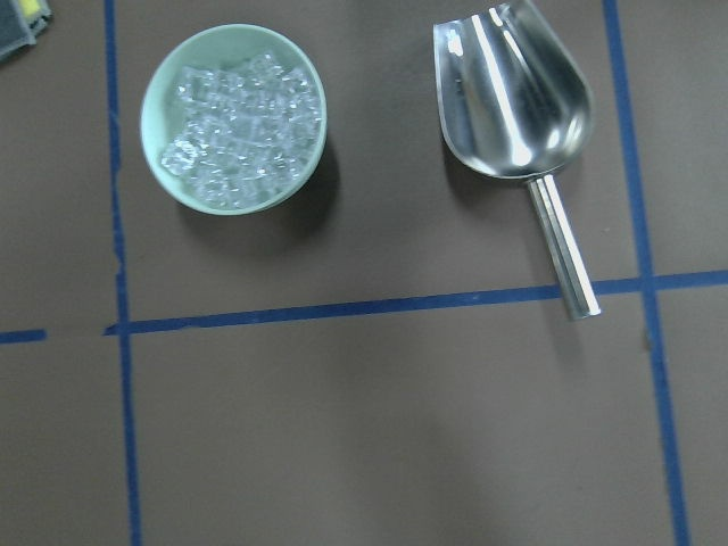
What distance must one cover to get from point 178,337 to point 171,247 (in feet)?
0.239

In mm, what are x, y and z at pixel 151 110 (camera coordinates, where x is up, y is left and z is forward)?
(116, 154, 379)

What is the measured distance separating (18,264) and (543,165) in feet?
1.415

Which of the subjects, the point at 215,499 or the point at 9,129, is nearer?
the point at 215,499

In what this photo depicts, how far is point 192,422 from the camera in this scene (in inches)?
16.31

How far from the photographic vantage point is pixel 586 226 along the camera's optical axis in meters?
0.376

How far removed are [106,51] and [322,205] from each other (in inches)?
9.28

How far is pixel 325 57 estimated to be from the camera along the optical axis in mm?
417

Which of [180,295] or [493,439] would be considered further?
[180,295]

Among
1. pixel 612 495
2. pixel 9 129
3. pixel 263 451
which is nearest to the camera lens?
pixel 612 495

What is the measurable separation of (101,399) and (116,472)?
5.9 centimetres

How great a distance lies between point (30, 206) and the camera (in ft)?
1.478

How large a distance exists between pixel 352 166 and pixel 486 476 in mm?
249

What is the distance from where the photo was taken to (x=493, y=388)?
379 millimetres

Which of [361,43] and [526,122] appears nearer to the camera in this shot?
[526,122]

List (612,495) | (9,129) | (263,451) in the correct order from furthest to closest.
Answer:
(9,129), (263,451), (612,495)

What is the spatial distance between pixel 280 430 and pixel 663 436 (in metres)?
0.273

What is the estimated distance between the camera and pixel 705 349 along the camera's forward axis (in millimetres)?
359

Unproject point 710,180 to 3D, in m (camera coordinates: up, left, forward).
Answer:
(0.063, -0.240, 0.365)

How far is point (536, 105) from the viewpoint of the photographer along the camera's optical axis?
362mm

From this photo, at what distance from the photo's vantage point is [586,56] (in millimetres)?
385

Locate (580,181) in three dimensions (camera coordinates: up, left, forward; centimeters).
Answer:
(6.5, -15.5, 37.9)

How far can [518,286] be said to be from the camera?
0.381 metres
